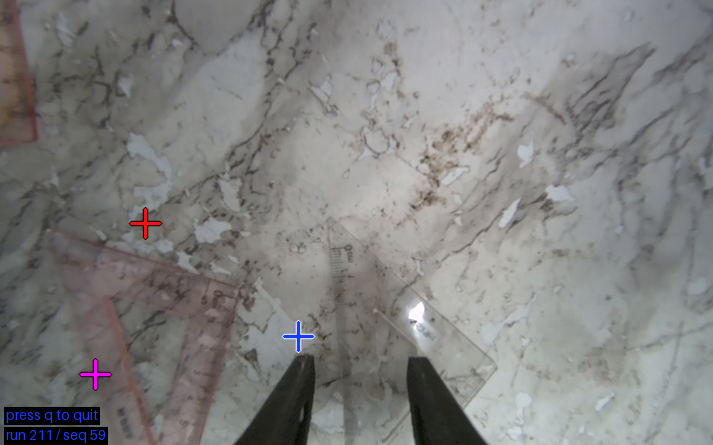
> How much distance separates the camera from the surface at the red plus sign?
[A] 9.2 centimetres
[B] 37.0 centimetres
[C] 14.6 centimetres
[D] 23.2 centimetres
A
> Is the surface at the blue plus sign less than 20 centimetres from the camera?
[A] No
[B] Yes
B
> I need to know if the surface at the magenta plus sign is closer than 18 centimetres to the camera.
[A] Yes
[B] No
A
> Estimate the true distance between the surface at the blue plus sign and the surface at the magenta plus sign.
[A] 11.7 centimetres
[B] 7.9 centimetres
B
